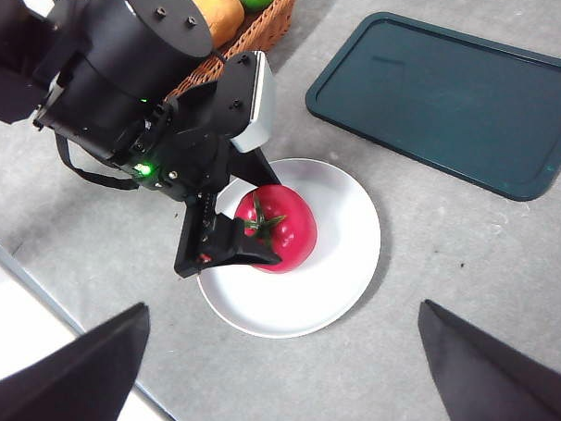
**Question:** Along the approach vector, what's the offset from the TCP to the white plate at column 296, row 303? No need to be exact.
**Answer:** about 23 cm

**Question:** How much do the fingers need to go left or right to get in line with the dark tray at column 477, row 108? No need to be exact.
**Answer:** 20 cm right

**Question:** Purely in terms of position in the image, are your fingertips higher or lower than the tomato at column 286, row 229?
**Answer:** lower

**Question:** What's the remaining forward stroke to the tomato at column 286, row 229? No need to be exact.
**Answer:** about 23 cm

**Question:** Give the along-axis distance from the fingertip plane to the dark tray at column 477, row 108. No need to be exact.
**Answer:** about 33 cm

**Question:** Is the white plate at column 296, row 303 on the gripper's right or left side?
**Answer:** right

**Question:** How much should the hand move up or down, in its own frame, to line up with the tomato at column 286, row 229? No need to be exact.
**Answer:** 7 cm down

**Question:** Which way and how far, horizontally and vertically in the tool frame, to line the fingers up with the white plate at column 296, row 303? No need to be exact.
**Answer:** 1 cm right; 15 cm down

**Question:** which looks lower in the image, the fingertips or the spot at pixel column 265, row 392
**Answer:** the spot at pixel column 265, row 392

